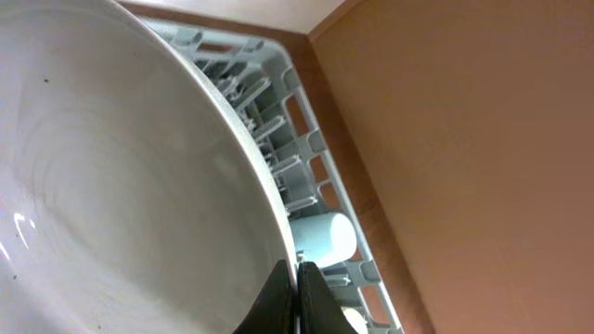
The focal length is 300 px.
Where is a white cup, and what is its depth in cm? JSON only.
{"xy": [325, 237], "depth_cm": 36.5}
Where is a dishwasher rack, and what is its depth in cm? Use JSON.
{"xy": [244, 61], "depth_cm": 41.5}
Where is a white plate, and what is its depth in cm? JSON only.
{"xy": [145, 232], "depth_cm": 11.9}
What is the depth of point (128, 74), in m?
0.10
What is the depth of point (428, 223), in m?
0.60
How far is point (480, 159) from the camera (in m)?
0.52
